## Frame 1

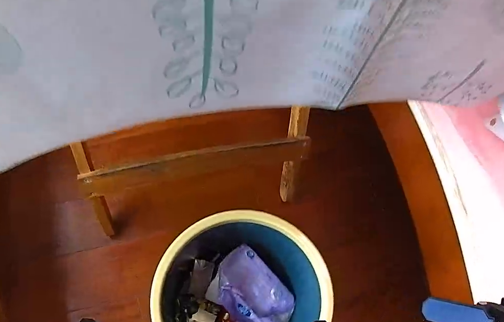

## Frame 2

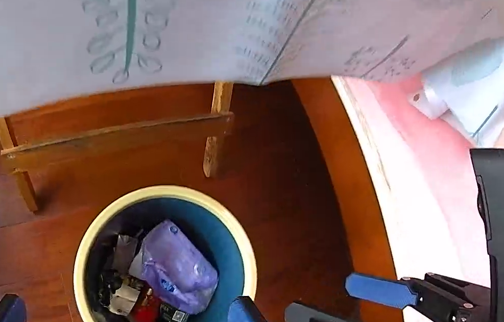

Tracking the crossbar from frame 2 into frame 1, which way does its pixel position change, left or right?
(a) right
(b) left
(a)

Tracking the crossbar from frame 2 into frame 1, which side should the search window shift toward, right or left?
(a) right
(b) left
(a)

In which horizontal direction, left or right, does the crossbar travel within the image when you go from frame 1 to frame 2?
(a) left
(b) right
(a)

